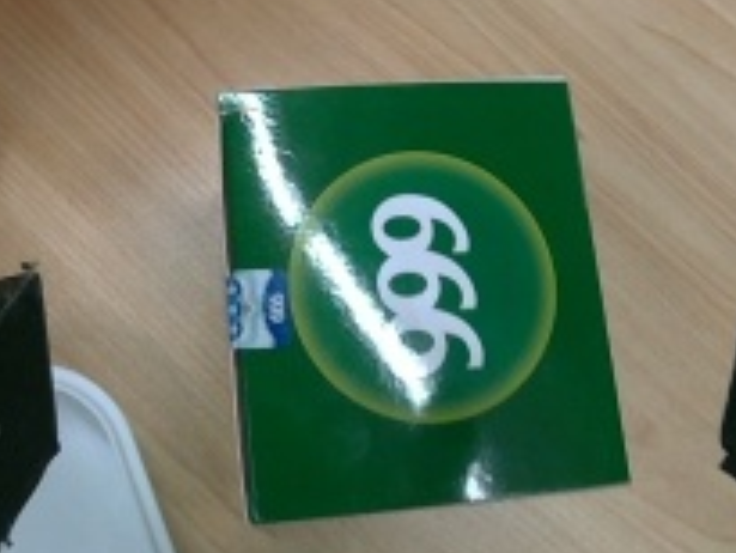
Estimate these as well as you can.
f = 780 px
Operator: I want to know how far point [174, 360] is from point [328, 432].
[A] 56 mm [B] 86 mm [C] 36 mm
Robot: B
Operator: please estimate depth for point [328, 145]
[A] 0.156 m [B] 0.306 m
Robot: A
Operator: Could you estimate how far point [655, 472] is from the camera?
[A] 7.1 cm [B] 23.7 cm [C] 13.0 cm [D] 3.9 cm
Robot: B
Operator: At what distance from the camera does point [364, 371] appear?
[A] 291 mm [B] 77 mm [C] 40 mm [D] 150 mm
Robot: D
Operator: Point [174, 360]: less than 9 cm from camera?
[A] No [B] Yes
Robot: A
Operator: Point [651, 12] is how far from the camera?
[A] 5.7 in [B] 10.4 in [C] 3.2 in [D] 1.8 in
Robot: B
